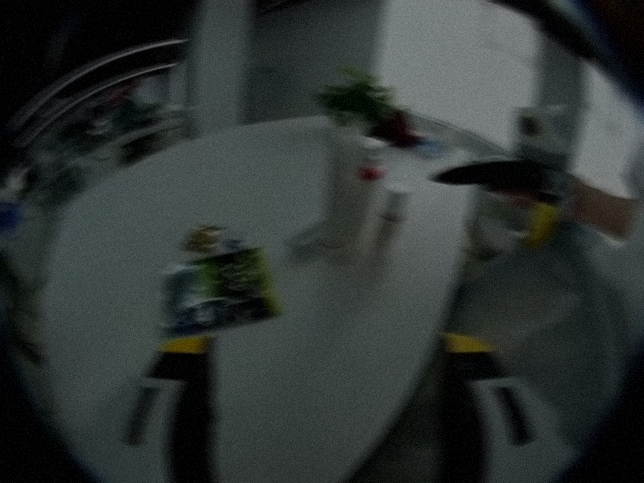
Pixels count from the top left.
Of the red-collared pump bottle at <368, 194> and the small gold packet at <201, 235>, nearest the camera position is the red-collared pump bottle.
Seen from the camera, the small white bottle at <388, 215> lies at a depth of 264 mm.
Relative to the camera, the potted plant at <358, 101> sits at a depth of 789 mm.
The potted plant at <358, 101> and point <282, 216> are 738 mm apart.
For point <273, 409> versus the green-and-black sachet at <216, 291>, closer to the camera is point <273, 409>.
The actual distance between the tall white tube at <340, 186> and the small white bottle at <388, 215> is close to 79 mm.
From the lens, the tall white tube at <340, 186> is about 228 mm away.
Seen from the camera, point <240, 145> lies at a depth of 730 mm.
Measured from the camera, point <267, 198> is 430 mm away.
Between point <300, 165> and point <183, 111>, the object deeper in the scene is point <183, 111>.
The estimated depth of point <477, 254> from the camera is 1291 mm.
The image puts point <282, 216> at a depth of 385 mm.
